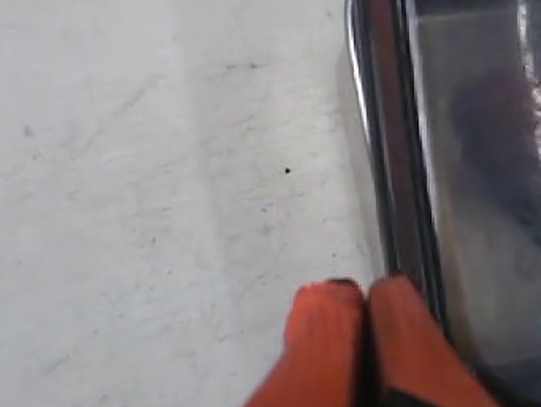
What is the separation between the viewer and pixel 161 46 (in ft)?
0.796

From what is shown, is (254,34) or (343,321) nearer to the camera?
(343,321)

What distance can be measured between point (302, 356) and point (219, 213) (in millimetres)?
148

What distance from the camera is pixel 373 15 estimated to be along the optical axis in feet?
0.603

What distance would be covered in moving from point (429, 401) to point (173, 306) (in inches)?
6.21

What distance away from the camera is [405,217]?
179 millimetres

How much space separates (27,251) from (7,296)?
1.3cm

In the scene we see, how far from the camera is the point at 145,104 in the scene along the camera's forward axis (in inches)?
9.45

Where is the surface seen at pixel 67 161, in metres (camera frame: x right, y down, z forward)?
(-0.058, -0.013, 0.235)

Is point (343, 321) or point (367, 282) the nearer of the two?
point (343, 321)

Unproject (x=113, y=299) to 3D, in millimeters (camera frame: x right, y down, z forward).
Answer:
(-44, 27, 232)

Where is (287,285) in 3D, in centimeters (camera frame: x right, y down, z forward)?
(0.5, 2.4, 23.9)

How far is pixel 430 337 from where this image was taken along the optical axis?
0.096m

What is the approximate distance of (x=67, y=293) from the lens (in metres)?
0.230

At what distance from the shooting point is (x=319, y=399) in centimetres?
8.4

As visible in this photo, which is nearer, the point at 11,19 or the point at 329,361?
the point at 329,361

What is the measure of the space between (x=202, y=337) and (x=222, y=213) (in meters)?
0.036

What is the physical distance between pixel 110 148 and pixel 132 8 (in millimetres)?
44

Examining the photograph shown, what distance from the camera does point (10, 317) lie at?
0.747 feet

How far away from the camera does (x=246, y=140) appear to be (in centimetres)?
24.3
